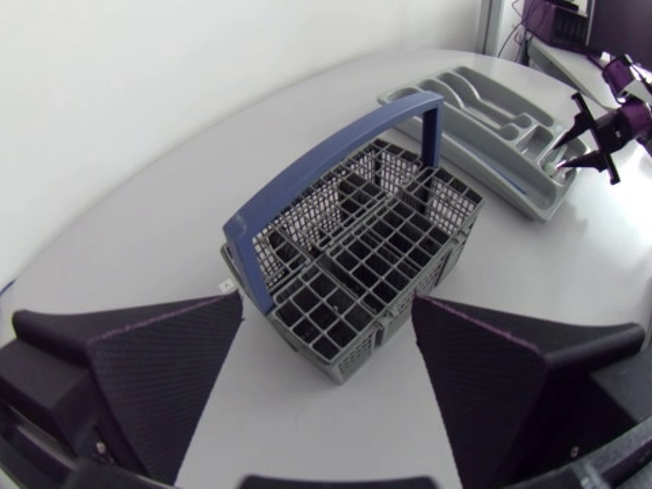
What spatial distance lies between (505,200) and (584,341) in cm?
44.7

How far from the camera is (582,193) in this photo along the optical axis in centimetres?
40.3

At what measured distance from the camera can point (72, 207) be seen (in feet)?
1.62

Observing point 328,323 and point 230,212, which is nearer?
point 328,323

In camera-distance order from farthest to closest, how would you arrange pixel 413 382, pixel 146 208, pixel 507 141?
pixel 146 208 → pixel 507 141 → pixel 413 382

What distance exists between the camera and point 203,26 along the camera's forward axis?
0.46m

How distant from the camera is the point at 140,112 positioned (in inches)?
19.45

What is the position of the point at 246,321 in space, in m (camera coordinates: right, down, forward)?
(-0.096, 0.094, 0.357)

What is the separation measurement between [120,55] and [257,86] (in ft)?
1.10

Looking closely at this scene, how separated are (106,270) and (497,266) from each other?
0.59 m

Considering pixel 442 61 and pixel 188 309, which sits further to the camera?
pixel 442 61

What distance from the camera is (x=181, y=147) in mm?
586

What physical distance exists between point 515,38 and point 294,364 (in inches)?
66.25

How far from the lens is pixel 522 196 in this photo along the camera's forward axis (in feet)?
1.20

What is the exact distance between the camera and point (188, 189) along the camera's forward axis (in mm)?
504

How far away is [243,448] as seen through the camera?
0.887ft

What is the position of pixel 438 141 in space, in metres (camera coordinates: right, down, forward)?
(0.108, -0.098, 0.270)

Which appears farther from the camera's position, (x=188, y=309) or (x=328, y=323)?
(x=328, y=323)

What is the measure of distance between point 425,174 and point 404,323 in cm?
16.6

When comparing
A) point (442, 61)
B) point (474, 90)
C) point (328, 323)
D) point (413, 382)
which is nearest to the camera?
point (328, 323)

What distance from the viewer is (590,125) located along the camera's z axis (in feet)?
1.06

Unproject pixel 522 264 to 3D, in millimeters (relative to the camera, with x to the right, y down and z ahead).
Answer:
(262, 31, 352)

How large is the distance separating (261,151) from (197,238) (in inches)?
8.05
